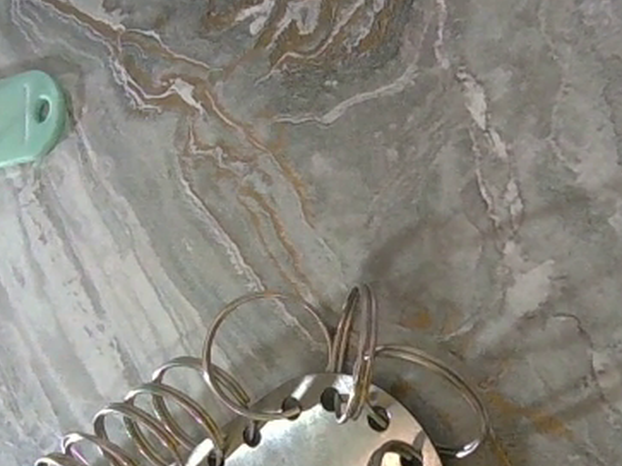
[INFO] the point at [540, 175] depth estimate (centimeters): 10.0
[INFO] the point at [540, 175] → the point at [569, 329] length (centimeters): 2.4
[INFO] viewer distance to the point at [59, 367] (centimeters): 16.0
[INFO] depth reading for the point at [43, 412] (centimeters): 16.1
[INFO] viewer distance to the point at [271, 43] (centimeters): 13.5
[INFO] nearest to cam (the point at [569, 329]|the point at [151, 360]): point at [569, 329]
